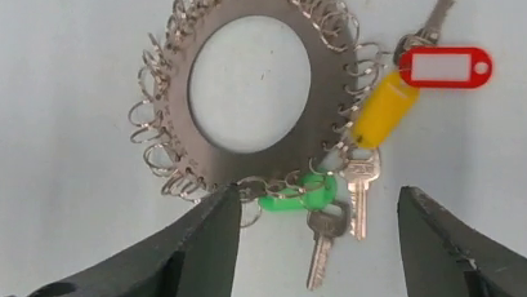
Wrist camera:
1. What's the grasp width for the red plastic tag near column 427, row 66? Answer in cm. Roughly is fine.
I'd put it at 2 cm.
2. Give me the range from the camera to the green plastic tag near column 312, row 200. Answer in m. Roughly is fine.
About 0.29 m from the camera.
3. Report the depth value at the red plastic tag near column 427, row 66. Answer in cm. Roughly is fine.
Depth: 27 cm.
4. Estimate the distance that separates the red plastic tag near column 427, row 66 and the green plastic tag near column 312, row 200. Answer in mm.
Best guess: 97 mm.
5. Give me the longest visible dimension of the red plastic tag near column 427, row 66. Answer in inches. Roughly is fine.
Around 2 in, longest side.
